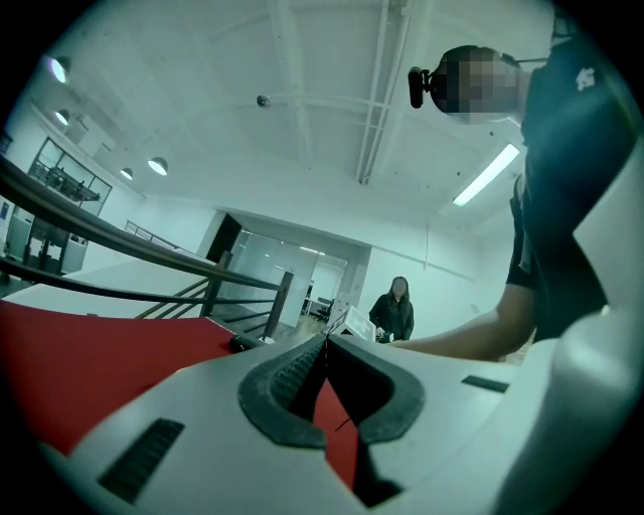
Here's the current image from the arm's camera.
* **camera range to the surface at column 364, row 309:** 2.43 m
* **true distance the surface at column 364, row 309 to the surface at column 395, row 321:** 0.77 m
* **depth at the surface at column 394, row 224:** 2.74 m
